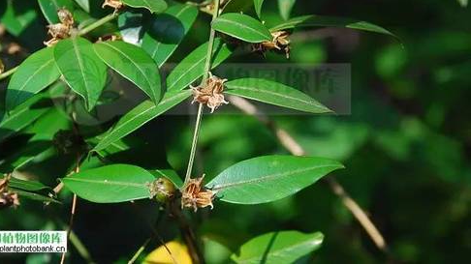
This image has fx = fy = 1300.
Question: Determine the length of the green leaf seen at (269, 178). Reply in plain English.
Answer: Best guess, 52 mm.

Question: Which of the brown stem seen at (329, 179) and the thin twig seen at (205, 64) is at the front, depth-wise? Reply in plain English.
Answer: That would be the thin twig.

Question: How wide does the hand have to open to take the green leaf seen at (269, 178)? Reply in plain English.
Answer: About 17 mm, judging by the image.

